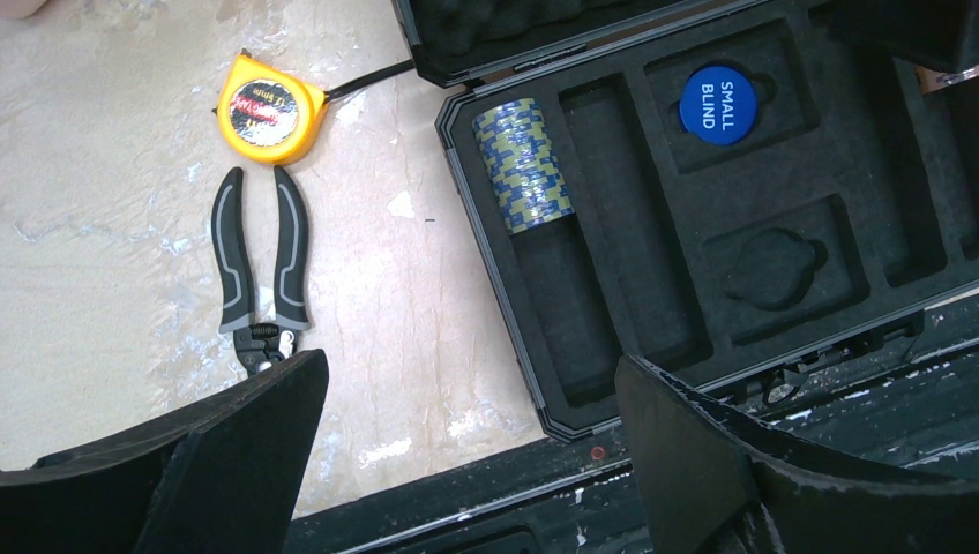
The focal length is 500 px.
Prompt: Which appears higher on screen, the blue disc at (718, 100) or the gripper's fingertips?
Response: the blue disc at (718, 100)

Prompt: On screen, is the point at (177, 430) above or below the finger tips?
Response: below

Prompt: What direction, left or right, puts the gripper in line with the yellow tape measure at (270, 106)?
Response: left

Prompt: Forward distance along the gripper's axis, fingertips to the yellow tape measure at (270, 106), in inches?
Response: roughly 7.7in

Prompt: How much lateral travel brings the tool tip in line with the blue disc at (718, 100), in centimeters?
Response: 14.3cm to the right

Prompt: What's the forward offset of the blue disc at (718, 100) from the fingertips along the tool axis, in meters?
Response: roughly 0.203m

